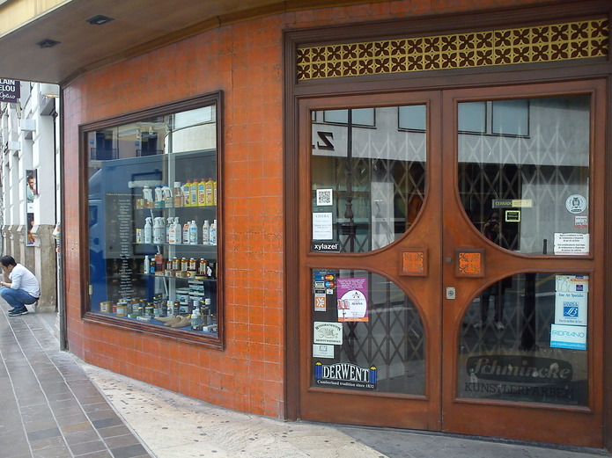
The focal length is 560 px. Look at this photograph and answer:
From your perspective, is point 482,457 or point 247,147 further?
point 247,147

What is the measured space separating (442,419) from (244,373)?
1.80m

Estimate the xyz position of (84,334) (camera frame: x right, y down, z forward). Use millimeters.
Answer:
(-2843, 1354, 7164)

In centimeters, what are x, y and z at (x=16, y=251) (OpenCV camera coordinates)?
(-866, 68, 1672)

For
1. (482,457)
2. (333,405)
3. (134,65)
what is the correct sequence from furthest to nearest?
(134,65) > (333,405) > (482,457)

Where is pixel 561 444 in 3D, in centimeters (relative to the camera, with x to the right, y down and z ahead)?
(198, 167, 434)

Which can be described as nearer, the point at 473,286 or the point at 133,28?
the point at 473,286

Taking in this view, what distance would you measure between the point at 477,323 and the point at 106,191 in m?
4.84

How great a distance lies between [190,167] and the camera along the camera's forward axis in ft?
19.7

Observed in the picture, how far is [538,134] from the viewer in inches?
175

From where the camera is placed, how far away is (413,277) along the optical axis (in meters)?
4.66

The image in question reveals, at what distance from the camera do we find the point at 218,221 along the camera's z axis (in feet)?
17.5

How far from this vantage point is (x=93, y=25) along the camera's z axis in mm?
5453

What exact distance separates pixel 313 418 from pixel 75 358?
4.00 meters

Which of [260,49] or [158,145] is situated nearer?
[260,49]

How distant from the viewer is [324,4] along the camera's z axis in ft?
15.5

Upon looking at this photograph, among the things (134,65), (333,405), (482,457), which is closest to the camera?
(482,457)

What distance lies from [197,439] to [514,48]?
159 inches

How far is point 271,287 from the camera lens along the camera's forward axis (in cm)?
500

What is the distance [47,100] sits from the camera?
11203 mm

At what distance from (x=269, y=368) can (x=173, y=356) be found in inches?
51.4

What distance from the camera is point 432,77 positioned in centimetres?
458

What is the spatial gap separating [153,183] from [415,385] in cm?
377
